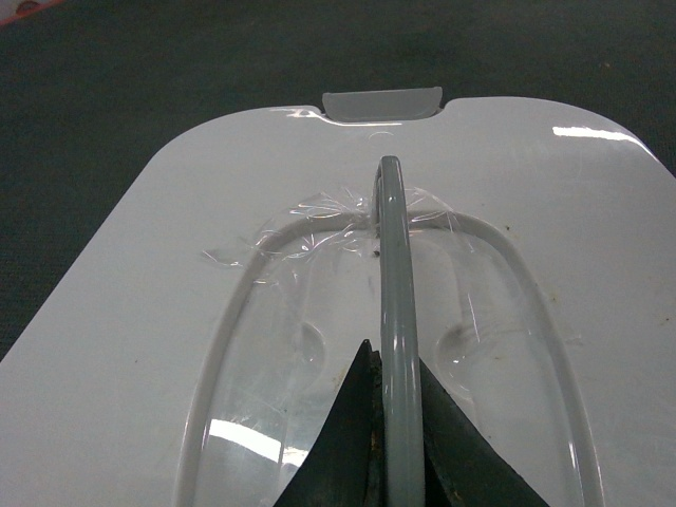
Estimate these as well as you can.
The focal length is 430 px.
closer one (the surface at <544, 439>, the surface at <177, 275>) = The surface at <544, 439>
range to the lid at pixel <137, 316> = 14 centimeters
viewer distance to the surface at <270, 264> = 15 centimeters
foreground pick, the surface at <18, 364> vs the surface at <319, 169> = The surface at <18, 364>
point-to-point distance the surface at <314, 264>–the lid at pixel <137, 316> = 6 centimeters
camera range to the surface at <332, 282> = 14 centimeters
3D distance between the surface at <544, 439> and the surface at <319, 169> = 13 centimeters
